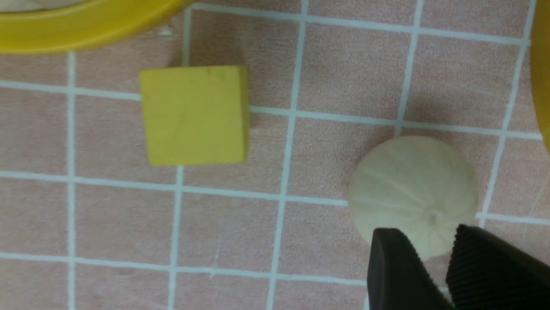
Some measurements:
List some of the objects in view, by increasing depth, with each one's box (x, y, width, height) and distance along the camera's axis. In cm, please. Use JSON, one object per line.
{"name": "yellow cube", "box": [140, 66, 109, 100], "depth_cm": 13.6}
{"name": "white round object", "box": [348, 136, 131, 124], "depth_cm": 14.1}
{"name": "yellow bowl", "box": [0, 0, 193, 54], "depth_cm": 14.7}

